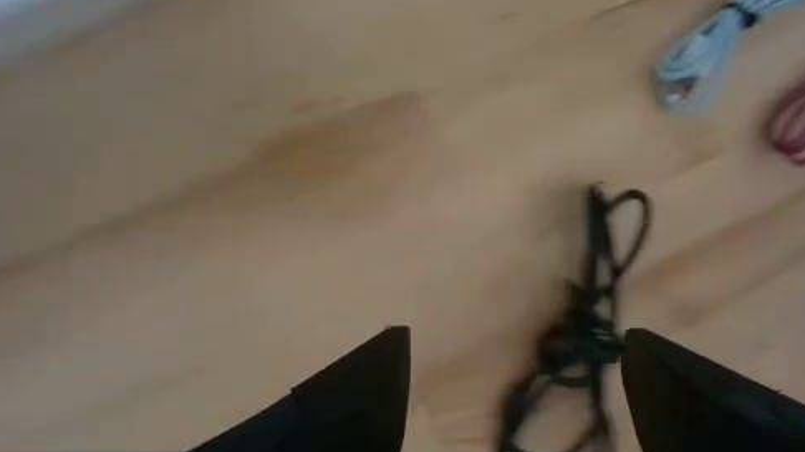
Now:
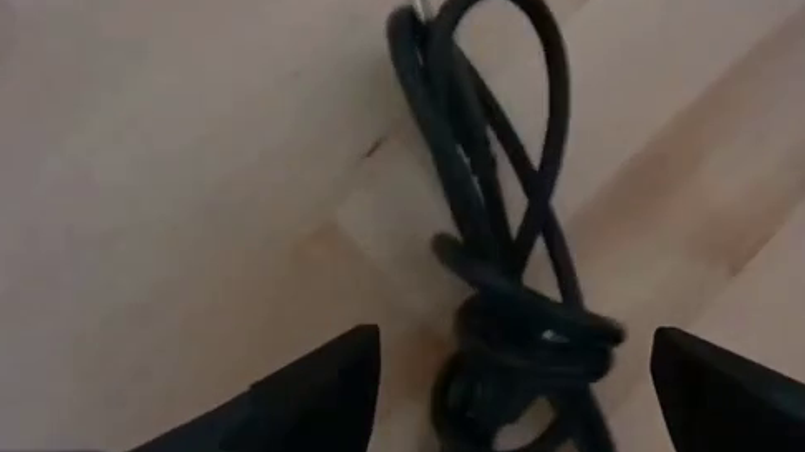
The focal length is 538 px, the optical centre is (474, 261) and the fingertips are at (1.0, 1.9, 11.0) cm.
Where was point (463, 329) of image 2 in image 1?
[566, 318]
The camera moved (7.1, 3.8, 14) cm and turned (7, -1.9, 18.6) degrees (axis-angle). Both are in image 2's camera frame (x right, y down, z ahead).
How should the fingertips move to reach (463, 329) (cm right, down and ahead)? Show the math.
Match in image 1: (566, 318)
Lens distortion: small
With the camera's turn undone = (566, 318) rotated by (-7, 1.9, -18.6) degrees = (610, 349)
Parallax in x = 610 - 463 = 147 px
Pixels from centre = 610 - 474 = 136 px
Depth = (focal length * move right - pixels from centre * move ahead) / parallax = (538 * 7.1 - 136 * 14) / 147 = (3819.8 - 1904) / 147 = 1915.8 / 147 = 13.0 cm
Right of the camera = (x - centre x) * depth / focal length = (463 - 474) * 13.0 / 538 = -0.3 cm
Down from the camera = (y - centre y) * depth / focal length = (329 - 261) * 13.0 / 538 = 1.6 cm
From the fingertips = (right, down, depth) - fingertips = (-0.3, 1.6, 13.0) - (1.0, 1.9, 11.0) = (-1.3, -0.3, 2.0) cm
Would closing now pinch that exact spot? no
